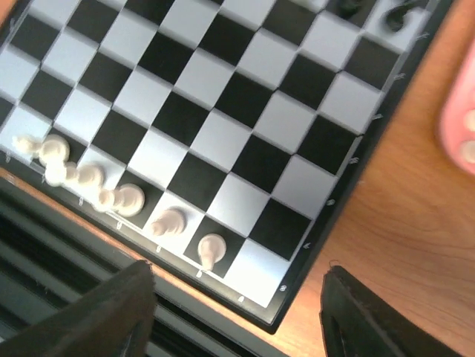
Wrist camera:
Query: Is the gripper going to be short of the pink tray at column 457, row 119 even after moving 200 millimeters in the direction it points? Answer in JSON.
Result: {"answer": false}
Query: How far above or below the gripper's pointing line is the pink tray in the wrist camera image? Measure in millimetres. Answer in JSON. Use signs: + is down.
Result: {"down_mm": -22}
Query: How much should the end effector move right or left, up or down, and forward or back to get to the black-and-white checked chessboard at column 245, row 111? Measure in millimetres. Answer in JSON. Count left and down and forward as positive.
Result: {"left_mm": -2, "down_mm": -27, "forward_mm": 125}
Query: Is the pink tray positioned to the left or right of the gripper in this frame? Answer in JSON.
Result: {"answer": "right"}
